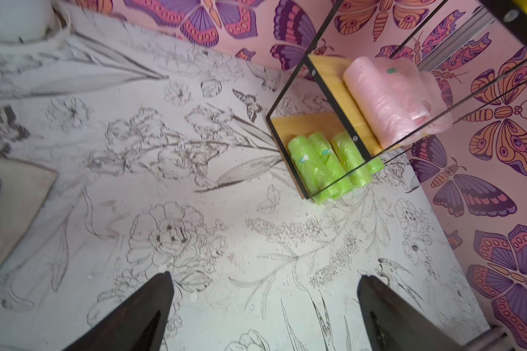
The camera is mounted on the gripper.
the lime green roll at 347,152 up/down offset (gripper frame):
down 87 millimeters
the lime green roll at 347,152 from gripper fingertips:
443 millimeters
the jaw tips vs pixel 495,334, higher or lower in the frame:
higher
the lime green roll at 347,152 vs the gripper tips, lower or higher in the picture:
higher
